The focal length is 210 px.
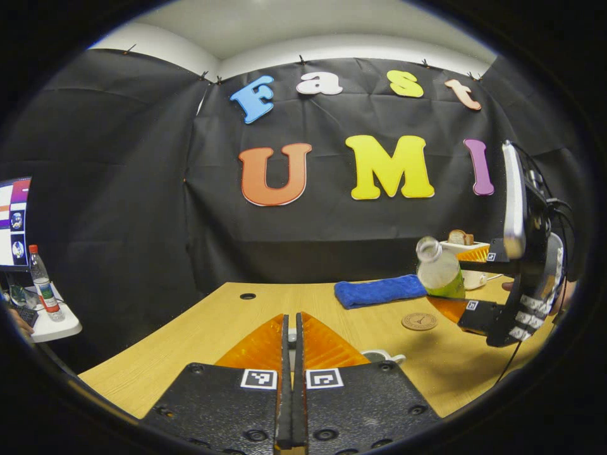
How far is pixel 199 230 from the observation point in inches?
31.59

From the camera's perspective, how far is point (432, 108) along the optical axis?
2.158 feet

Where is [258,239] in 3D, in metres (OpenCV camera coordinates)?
(-0.175, 0.051, 0.768)

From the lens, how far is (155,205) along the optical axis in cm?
63.9

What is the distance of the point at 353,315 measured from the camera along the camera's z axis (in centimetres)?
46.3

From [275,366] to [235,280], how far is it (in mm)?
805

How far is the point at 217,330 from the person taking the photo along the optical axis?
1.213 ft

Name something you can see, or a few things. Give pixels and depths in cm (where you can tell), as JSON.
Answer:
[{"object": "round coaster", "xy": [420, 321], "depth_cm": 35.6}, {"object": "blue towel", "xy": [379, 291], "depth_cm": 55.4}, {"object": "white teapot", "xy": [384, 357]}, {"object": "pale wooden table", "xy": [240, 323], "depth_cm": 41.9}, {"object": "capped bottle", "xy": [43, 284]}]

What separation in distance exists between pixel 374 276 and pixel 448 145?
28.46 inches

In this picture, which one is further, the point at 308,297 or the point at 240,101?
the point at 240,101

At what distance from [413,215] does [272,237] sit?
54.4 cm

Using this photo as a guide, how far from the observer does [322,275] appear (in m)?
0.741

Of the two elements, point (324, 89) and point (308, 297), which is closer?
point (308, 297)

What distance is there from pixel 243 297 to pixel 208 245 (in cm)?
35.6

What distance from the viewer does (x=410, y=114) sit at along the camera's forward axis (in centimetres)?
67.9

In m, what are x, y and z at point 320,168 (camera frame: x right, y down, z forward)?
(0.070, -0.260, 0.753)

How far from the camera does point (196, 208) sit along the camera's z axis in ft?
2.633
